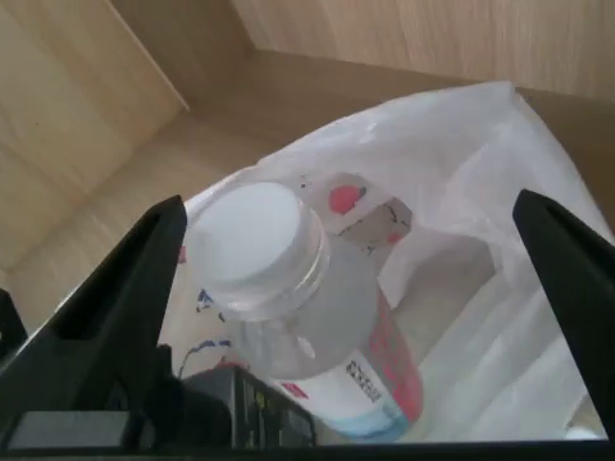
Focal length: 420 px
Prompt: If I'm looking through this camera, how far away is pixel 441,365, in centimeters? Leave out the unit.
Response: 26.0

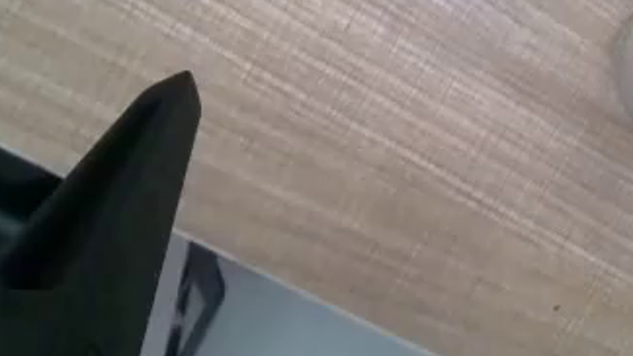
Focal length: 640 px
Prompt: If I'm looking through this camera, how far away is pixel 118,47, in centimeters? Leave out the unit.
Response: 24.4

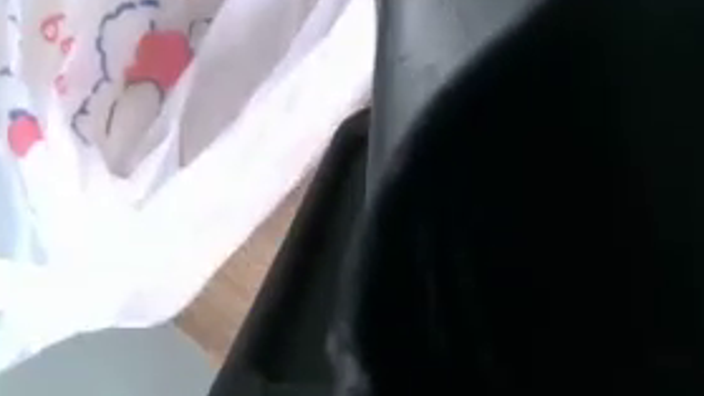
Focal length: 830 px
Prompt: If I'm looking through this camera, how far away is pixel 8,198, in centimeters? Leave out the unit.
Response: 40.3

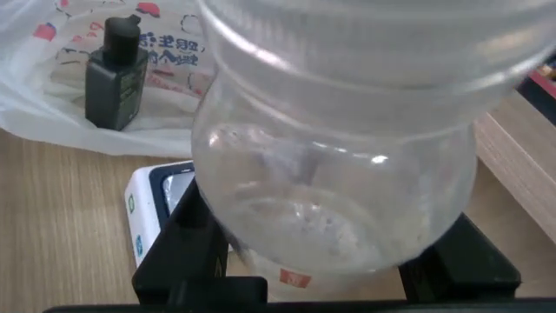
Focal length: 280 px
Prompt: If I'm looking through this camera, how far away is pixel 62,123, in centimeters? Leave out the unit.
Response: 26.2

